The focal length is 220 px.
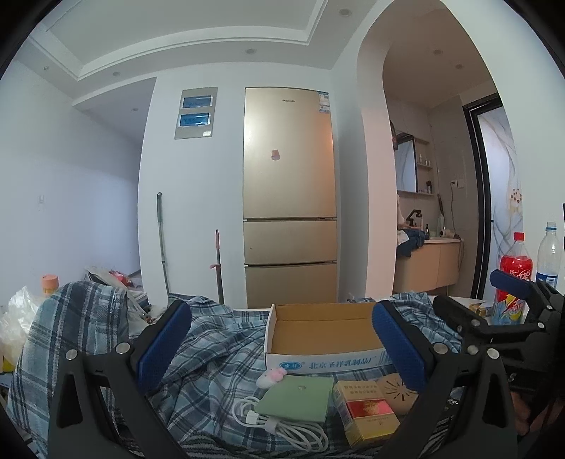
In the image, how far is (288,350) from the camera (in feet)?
1.12

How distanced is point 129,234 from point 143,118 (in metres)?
1.85

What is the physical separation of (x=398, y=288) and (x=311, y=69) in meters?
2.13

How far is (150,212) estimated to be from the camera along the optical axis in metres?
1.54

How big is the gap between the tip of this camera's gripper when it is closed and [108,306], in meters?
0.15

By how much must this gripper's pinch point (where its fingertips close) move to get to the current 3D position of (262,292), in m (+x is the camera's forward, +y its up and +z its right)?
(1.059, -0.269, -0.109)

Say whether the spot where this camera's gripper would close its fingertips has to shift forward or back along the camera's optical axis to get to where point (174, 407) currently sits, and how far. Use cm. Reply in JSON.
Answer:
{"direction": "forward", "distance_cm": 4.3}

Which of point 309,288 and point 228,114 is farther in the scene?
point 228,114

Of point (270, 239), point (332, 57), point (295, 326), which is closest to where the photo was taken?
point (295, 326)

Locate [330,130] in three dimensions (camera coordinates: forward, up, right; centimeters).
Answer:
(117.2, 65.2, 29.1)

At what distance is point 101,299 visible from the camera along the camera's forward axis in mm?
136

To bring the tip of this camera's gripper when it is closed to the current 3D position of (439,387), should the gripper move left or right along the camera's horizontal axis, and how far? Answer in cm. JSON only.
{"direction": "right", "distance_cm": 5.0}

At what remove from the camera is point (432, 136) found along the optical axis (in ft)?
5.96

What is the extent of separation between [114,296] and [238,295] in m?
1.61

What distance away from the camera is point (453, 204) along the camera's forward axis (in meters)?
1.67

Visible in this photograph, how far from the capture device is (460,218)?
1.59 metres

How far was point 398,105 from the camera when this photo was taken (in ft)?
5.70

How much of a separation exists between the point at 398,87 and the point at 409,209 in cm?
126.6

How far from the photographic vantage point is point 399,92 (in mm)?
1628

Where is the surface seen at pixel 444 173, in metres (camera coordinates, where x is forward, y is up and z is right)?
(1.752, 0.690, 1.715)

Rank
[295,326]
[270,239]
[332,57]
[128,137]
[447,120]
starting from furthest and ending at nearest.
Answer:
[128,137] > [447,120] > [332,57] > [270,239] > [295,326]

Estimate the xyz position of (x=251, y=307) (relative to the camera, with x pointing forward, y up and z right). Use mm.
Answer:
(1194, -398, -177)

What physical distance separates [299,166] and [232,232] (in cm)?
77.0

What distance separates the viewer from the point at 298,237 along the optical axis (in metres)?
1.19

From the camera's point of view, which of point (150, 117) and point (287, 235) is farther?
point (150, 117)

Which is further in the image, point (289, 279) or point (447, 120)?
point (447, 120)

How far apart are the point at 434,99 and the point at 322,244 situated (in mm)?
2122
